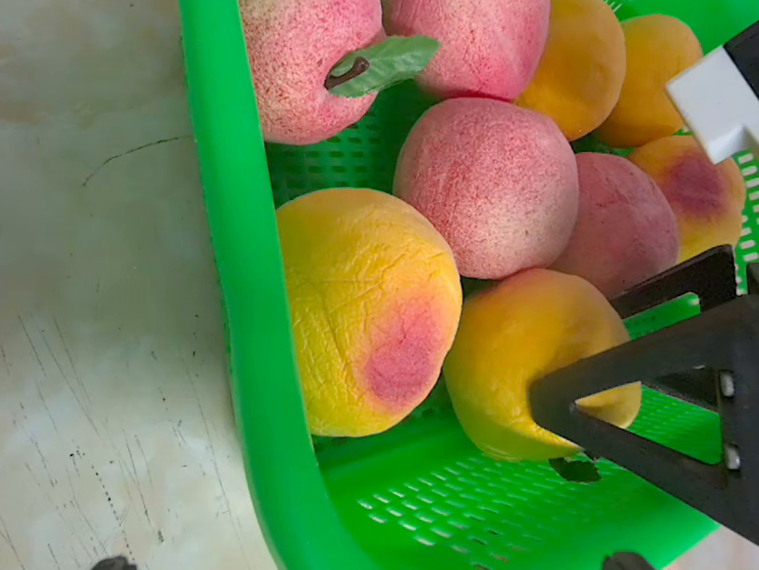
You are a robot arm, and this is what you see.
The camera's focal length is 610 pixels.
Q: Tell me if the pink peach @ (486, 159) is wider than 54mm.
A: yes
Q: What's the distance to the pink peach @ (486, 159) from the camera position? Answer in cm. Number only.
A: 22.9
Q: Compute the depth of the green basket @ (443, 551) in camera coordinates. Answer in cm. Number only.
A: 18.1
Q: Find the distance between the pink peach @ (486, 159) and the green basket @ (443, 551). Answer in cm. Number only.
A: 12.6
